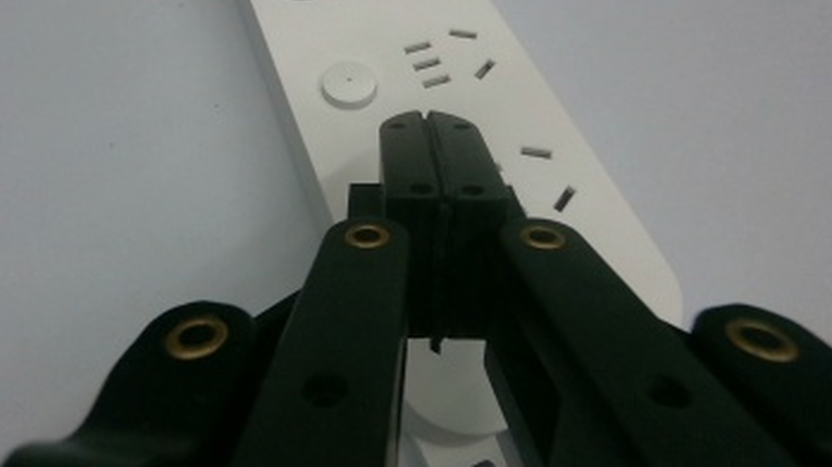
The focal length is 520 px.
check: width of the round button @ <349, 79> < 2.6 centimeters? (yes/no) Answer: Yes.
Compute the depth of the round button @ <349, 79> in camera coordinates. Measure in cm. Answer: 13.5 centimeters.
